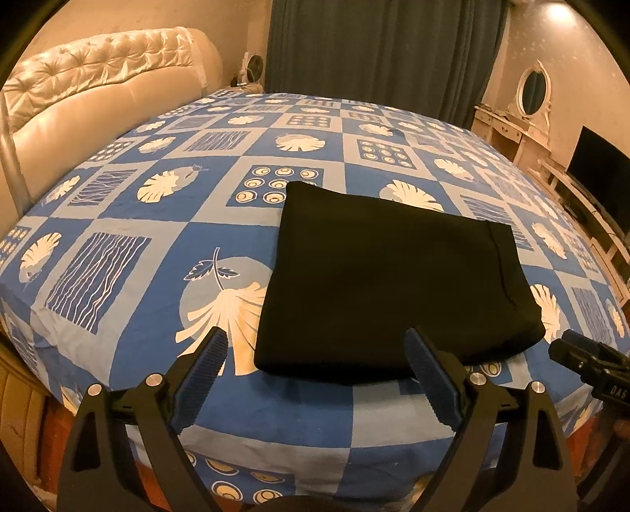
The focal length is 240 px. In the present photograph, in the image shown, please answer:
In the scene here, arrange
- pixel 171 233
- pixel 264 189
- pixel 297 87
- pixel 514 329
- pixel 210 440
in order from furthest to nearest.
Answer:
pixel 297 87 > pixel 264 189 > pixel 171 233 > pixel 514 329 > pixel 210 440

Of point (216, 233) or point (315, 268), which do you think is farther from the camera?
point (216, 233)

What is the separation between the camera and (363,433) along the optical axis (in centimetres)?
14.6

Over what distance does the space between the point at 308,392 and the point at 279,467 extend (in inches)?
2.64

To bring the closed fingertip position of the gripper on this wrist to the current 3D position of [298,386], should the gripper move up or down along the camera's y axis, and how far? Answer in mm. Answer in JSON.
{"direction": "down", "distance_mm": 62}

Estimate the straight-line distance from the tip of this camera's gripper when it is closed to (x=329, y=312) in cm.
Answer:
4.3

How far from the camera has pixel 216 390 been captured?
0.521 feet

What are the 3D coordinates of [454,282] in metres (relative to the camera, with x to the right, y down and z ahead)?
(0.130, 0.019, 0.198)

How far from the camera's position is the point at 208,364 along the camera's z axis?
0.09 m

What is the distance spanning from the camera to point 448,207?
40.0cm

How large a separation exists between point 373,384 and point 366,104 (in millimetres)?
1526

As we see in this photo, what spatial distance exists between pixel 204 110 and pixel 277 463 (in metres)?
1.21

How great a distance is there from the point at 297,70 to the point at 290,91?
11.05 inches

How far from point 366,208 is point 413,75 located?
116.61 inches

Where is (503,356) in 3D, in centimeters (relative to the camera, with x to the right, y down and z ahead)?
(19.8, 9.9, 18.2)

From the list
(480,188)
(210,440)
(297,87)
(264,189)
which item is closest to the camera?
(210,440)

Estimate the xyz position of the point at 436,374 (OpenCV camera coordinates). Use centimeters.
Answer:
(4.6, 4.2, 7.6)

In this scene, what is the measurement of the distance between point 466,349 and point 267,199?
32.1 centimetres

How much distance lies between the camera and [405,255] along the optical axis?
0.706ft

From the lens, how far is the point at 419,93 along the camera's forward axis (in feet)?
7.08

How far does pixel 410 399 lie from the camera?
0.544 feet

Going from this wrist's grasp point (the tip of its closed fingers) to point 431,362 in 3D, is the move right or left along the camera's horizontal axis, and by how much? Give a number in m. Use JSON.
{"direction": "right", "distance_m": 0.045}

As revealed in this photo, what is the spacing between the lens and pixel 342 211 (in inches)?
9.99

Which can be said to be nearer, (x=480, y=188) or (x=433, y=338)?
(x=433, y=338)

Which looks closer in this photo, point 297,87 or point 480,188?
point 480,188

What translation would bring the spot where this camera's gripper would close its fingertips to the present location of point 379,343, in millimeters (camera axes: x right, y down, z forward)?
(45, 23, 29)

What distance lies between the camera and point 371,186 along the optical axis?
41.2 cm
